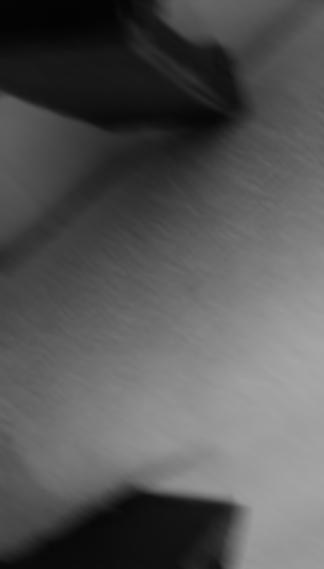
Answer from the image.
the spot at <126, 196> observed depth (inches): 3
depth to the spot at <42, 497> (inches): 3
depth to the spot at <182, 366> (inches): 3
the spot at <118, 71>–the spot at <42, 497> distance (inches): 2
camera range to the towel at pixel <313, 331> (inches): 3
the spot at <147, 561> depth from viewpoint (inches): 3
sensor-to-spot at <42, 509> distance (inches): 3
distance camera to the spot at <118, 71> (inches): 3
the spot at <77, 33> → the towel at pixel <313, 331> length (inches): 2
